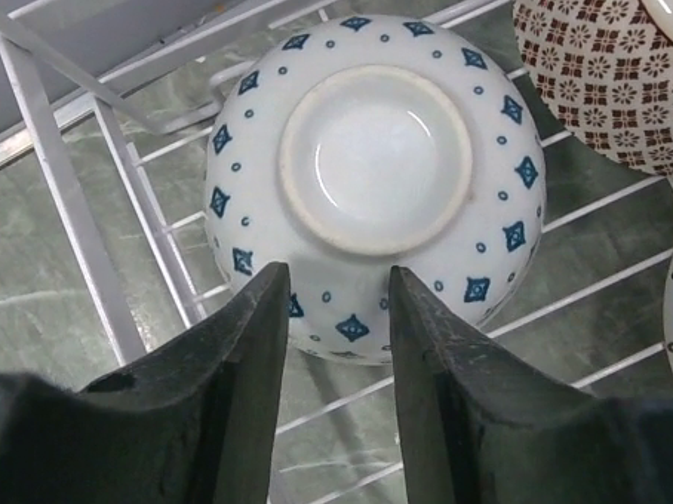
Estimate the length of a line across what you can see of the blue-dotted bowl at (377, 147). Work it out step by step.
Real span ≈ 9.7 cm
Edge pixels: (215, 253), (531, 117)
Span in pixels = sqrt((531 - 215)^2 + (253 - 117)^2) = 344 px
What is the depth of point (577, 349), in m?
0.238
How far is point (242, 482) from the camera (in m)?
0.091
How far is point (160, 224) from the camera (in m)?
0.249
